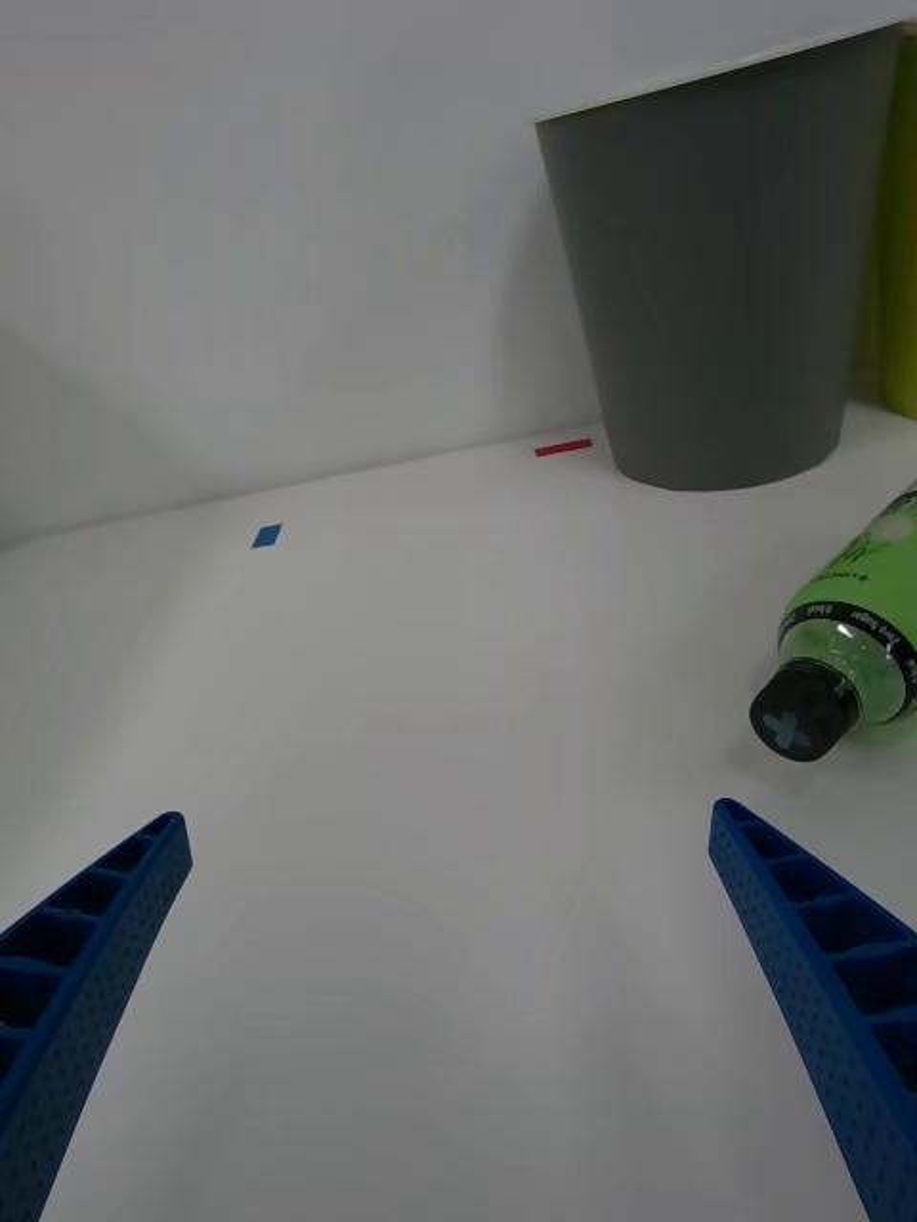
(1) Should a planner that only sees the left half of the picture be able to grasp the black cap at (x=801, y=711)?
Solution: no
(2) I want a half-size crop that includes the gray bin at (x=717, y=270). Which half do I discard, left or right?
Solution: left
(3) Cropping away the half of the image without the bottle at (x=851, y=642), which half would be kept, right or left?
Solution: right
